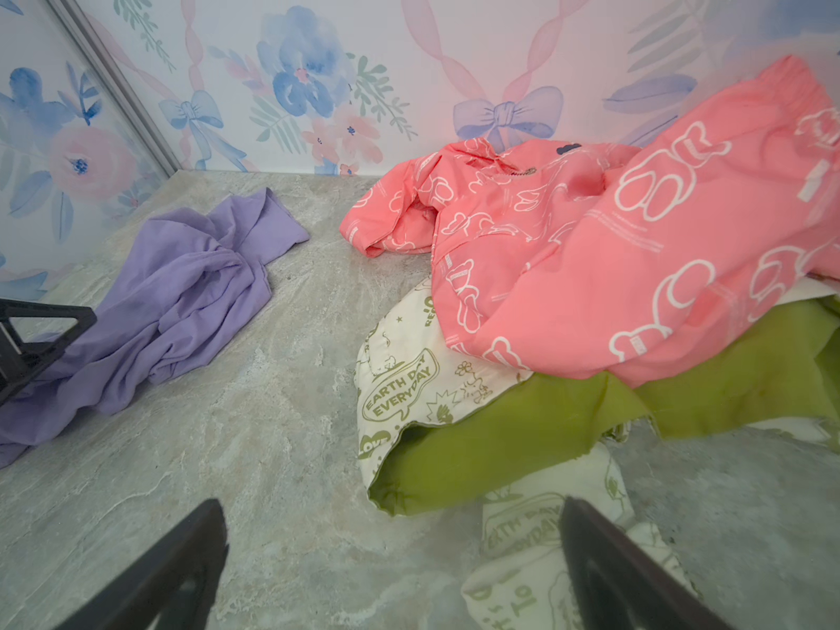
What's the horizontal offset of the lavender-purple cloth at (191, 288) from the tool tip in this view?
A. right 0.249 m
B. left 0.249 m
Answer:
B
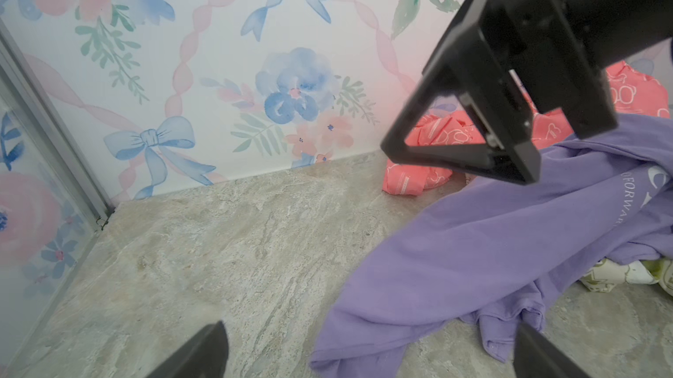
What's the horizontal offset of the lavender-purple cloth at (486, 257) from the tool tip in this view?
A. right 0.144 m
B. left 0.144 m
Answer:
A
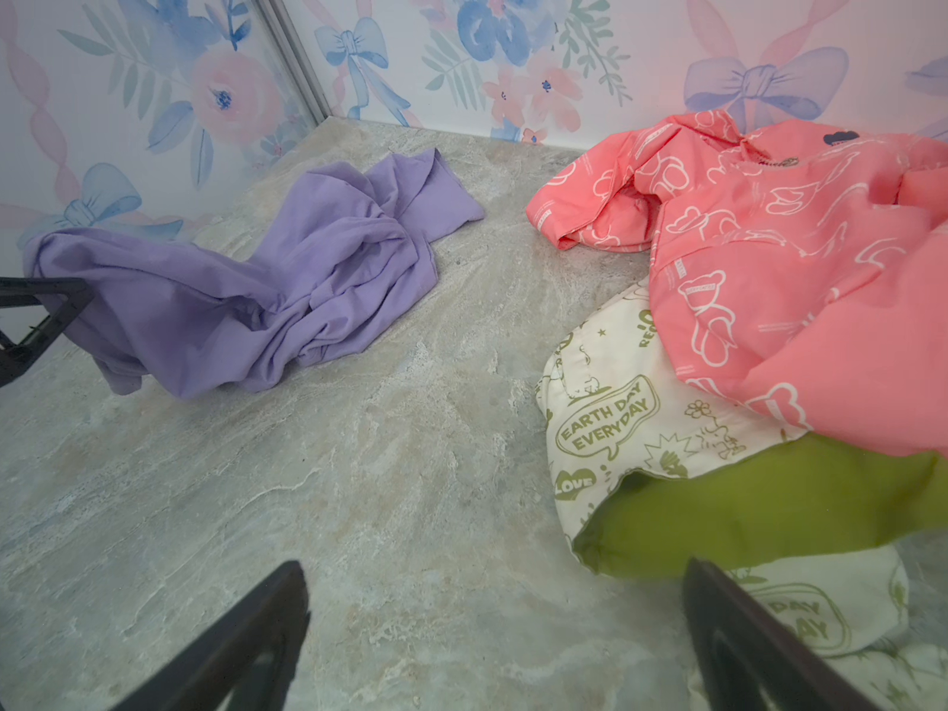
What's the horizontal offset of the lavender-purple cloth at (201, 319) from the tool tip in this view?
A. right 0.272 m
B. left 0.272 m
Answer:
B
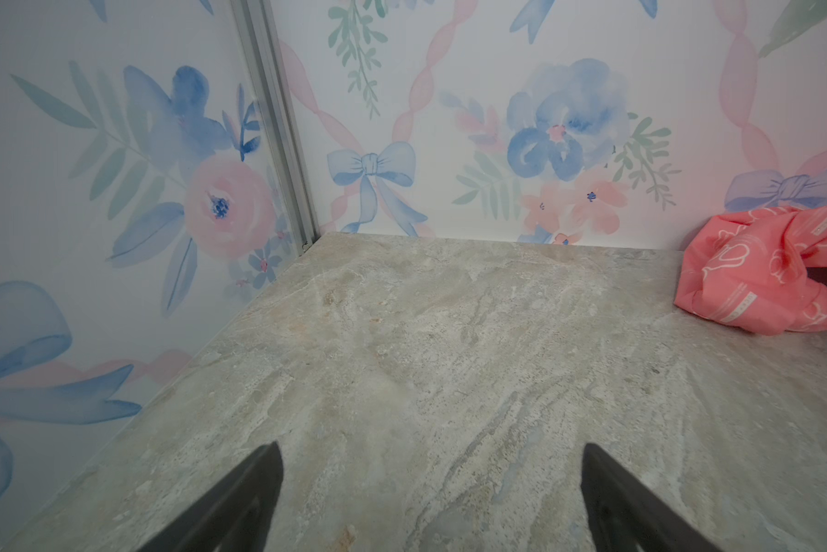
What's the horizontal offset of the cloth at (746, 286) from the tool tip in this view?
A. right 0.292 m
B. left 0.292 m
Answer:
A
